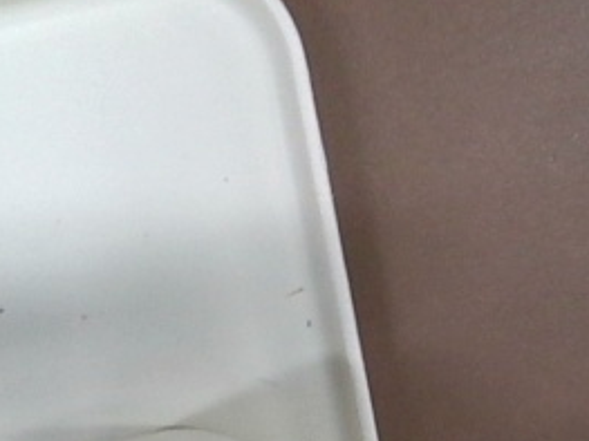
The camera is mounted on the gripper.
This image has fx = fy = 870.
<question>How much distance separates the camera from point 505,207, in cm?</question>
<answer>21.0cm</answer>
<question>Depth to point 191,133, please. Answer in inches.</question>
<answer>8.4in</answer>
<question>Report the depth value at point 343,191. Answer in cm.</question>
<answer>21.4cm</answer>
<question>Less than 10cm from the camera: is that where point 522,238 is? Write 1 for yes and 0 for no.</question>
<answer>0</answer>
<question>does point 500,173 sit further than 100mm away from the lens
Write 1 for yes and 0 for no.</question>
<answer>1</answer>
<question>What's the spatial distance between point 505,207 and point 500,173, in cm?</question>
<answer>0.8cm</answer>
